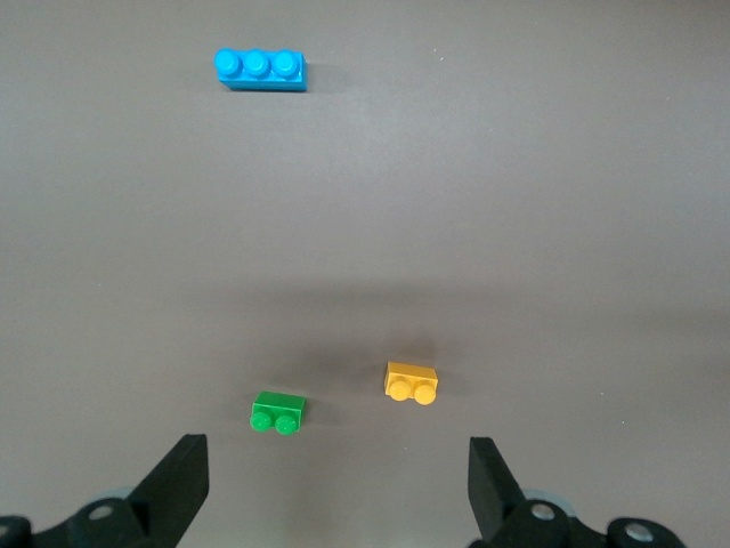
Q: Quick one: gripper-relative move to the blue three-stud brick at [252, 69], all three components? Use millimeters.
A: left 116 mm, up 261 mm, forward 335 mm
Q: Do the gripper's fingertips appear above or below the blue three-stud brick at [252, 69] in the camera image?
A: below
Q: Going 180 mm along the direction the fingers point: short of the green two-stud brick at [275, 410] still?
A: yes
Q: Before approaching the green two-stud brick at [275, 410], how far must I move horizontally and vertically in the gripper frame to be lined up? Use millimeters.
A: left 109 mm, down 139 mm
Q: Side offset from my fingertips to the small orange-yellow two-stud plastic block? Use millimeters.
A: right 57 mm
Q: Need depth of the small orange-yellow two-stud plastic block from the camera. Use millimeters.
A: 554 mm
